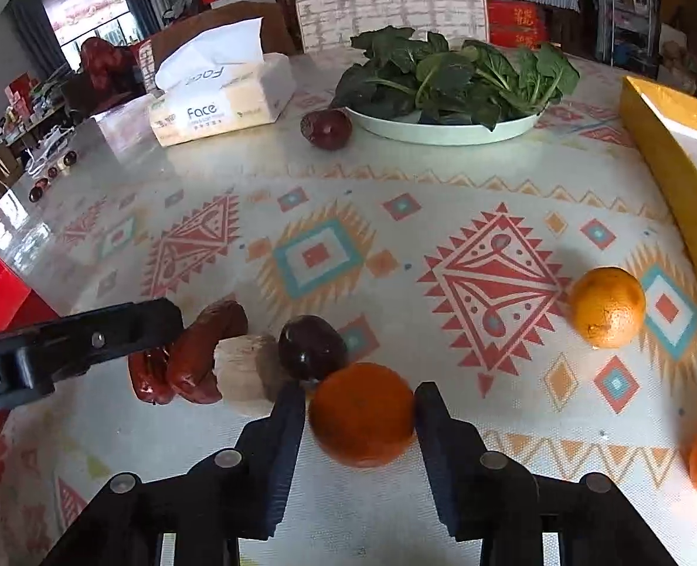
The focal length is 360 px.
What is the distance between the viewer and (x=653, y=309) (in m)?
0.127

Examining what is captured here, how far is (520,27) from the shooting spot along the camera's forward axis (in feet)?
4.725

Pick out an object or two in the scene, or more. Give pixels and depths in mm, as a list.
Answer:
- dark plum [309, 348]: 126 mm
- orange [361, 415]: 101 mm
- tissue box [221, 103]: 296 mm

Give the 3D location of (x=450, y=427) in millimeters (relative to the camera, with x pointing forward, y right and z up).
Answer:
(90, 28, -39)

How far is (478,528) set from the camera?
59mm

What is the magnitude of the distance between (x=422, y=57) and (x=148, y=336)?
25.2 cm

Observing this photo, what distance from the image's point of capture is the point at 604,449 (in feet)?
0.322

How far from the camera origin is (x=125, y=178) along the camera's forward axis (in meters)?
0.330

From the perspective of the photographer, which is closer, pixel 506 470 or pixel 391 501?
pixel 506 470

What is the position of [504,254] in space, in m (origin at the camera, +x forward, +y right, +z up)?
(0.166, 0.077, 0.015)

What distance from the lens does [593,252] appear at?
0.513ft

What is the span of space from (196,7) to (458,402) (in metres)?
3.093

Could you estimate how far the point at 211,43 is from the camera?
283 millimetres

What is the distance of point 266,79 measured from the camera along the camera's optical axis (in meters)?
0.288

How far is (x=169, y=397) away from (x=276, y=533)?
73 millimetres

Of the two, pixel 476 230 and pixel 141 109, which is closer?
pixel 476 230

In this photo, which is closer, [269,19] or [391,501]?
[391,501]
